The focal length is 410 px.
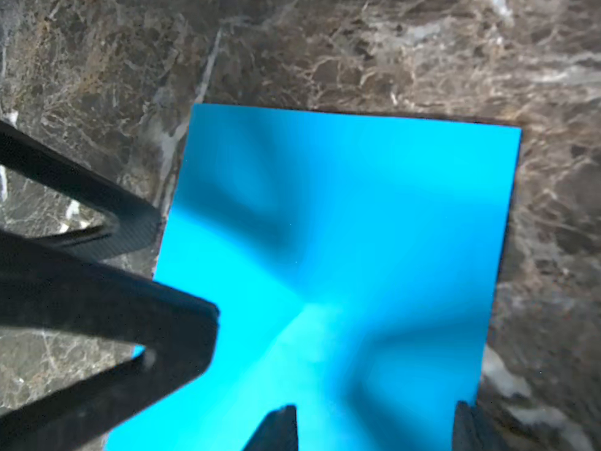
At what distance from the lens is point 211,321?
0.329 feet

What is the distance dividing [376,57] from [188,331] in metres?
0.088

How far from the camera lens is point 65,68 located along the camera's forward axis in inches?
8.65

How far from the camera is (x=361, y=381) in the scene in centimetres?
11.4

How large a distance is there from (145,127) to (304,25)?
0.080m

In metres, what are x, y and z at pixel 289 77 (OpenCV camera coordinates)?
(-0.003, -0.047, 0.140)

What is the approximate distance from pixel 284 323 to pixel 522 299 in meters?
0.069

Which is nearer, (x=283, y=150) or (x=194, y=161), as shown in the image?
(x=283, y=150)

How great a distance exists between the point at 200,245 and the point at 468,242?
0.307ft

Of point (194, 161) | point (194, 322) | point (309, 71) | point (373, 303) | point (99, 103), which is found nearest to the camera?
point (194, 322)

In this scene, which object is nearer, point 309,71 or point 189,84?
point 309,71

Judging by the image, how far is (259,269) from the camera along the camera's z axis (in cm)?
13.8

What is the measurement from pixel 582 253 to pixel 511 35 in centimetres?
5.6

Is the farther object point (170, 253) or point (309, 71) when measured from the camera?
point (170, 253)

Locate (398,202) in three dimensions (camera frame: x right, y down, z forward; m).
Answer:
(0.028, -0.006, 0.113)

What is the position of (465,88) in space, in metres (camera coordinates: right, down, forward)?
(0.045, -0.035, 0.105)

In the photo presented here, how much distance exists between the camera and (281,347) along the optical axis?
0.130 m

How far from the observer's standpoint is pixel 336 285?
12.2cm

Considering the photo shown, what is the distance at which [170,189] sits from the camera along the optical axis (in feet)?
0.548

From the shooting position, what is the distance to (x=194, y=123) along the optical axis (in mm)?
164

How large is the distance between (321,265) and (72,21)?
0.615ft

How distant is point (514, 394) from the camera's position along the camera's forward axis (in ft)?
0.304

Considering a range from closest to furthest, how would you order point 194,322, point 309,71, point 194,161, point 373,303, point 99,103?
point 194,322
point 373,303
point 309,71
point 194,161
point 99,103
